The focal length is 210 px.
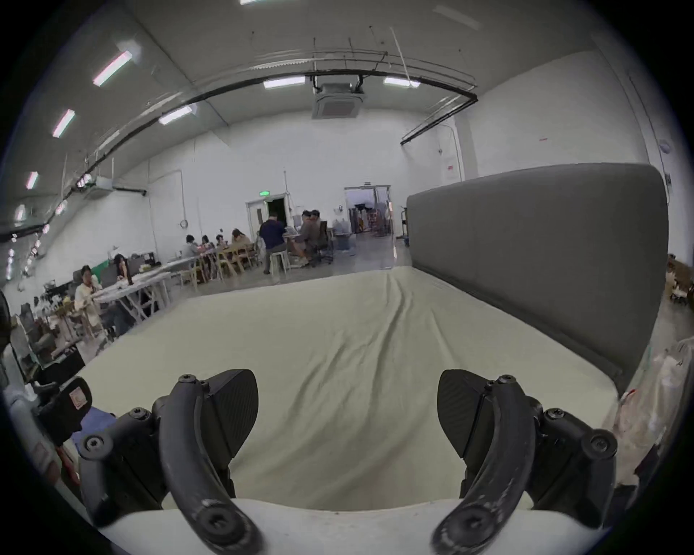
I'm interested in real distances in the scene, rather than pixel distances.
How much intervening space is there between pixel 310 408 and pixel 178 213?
8723mm

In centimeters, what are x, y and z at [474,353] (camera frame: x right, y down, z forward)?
(34.7, 20.7, 46.5)

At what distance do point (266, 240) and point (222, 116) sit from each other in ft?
17.882

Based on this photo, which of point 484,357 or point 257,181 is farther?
point 257,181

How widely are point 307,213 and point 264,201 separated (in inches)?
119.01

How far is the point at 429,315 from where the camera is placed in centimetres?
72.0

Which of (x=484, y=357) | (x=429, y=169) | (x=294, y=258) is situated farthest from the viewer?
(x=429, y=169)

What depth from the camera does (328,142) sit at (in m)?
6.287

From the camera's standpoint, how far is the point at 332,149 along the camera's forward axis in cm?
637.8

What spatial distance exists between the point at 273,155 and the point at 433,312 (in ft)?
24.585

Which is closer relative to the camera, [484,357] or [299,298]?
[484,357]

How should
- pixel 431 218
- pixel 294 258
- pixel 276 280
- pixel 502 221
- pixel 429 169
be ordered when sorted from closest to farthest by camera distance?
pixel 502 221 → pixel 431 218 → pixel 276 280 → pixel 294 258 → pixel 429 169

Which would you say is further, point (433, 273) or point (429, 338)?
point (433, 273)

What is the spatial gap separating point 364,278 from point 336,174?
21.229 feet

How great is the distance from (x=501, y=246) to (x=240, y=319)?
1.157 metres

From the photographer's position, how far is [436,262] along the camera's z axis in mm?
1118

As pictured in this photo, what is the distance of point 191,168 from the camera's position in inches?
216.41

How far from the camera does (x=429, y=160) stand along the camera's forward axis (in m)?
7.013

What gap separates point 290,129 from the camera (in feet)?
19.361

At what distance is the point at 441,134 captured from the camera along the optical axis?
641.0 cm

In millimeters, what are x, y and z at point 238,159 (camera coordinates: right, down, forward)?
(-3828, -4166, 5848)

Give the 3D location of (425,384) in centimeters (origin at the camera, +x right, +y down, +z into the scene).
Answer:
(18.1, 24.4, 40.8)

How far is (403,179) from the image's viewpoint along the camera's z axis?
23.214ft
